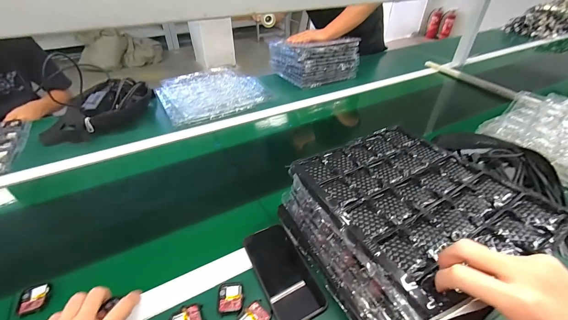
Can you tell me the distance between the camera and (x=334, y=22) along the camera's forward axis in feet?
3.726

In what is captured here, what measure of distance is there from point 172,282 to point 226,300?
0.338 ft

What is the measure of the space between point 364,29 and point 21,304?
61.44 inches

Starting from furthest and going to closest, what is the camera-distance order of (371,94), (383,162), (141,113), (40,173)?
(371,94)
(141,113)
(40,173)
(383,162)

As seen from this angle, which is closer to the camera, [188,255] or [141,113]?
[188,255]

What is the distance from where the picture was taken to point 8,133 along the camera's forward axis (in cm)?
74.1

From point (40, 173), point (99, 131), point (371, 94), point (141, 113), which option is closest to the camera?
point (40, 173)

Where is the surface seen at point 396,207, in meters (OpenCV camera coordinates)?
(0.157, 0.066, 0.370)

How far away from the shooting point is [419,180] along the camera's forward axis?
413 millimetres

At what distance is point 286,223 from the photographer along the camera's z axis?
1.544 feet

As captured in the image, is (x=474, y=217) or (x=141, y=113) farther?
(x=141, y=113)

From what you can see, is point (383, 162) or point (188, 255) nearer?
point (383, 162)

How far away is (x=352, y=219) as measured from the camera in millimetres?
349

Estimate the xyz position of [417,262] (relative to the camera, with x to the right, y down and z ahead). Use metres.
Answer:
(0.151, 0.116, 0.302)

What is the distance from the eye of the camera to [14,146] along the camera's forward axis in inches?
26.97

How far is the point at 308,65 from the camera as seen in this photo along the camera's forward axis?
98.6 cm

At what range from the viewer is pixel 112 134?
2.507ft

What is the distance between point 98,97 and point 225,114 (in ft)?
1.163

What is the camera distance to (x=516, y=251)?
0.315 metres

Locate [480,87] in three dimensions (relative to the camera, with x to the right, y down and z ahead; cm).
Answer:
(77.1, -28.5, 104.9)

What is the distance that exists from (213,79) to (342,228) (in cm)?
81.9

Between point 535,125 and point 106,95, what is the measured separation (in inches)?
45.29

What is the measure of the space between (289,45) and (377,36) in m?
0.627
